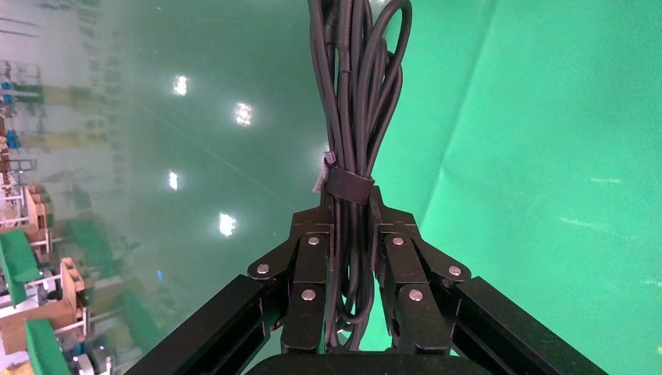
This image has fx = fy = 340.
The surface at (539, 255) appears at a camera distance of 32.1 centimeters.
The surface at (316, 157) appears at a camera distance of 46.8 centimeters.
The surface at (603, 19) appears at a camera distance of 26.8 centimeters.
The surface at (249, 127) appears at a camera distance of 54.5 centimeters.
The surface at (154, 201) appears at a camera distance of 81.2 centimeters.
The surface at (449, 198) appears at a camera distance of 36.7 centimeters.
